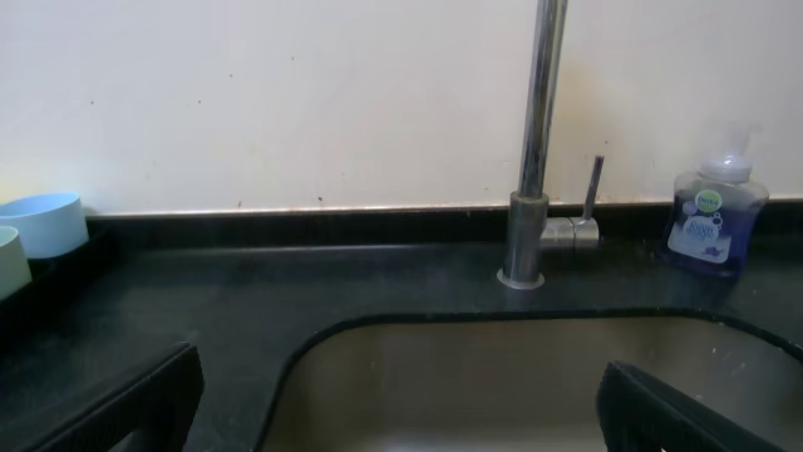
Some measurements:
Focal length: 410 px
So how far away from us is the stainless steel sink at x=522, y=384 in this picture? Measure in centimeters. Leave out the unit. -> 39.5
